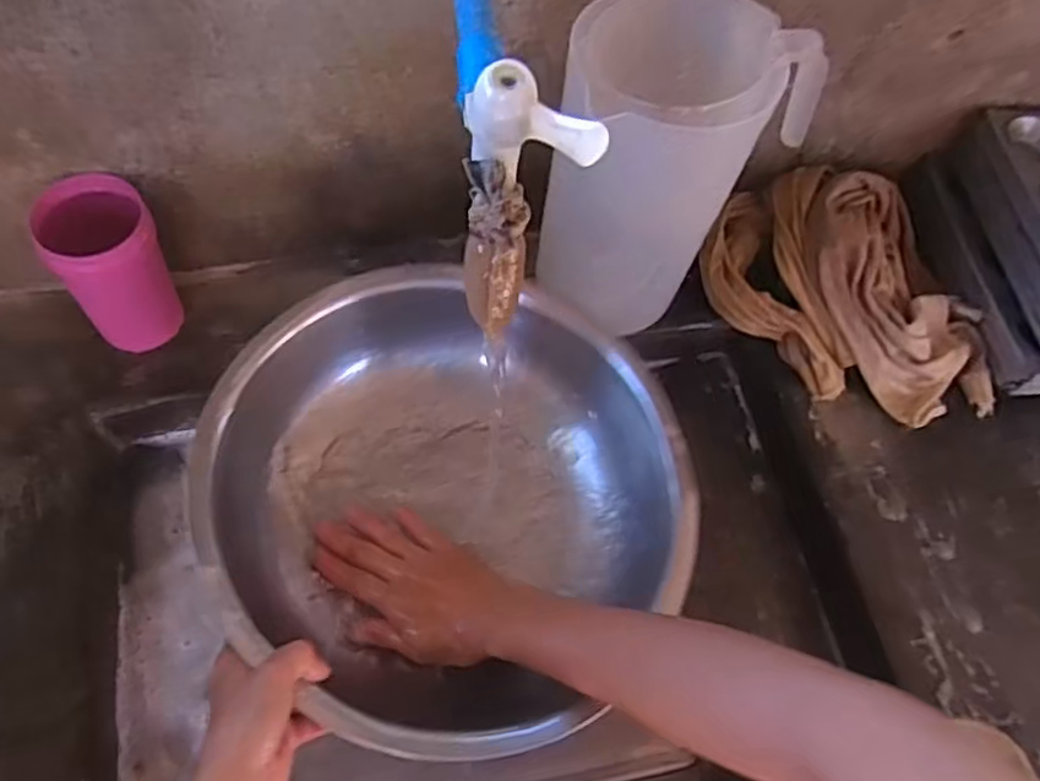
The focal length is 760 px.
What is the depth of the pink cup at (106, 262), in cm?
63.7
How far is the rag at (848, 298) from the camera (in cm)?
70.7
